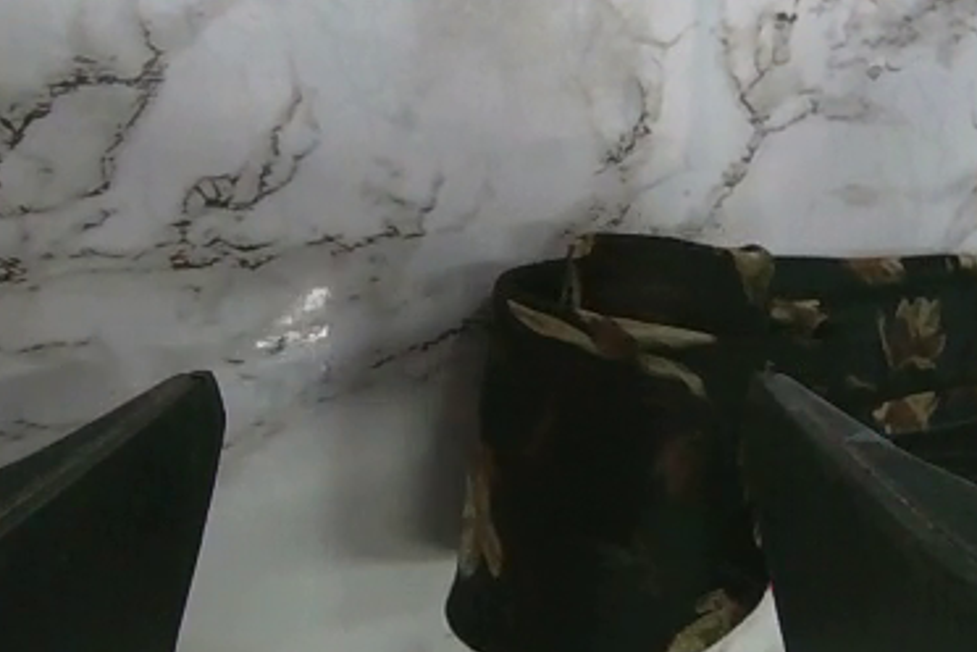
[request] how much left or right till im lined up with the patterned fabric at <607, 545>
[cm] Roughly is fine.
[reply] Right by 2 cm.
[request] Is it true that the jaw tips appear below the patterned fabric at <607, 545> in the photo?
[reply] No.
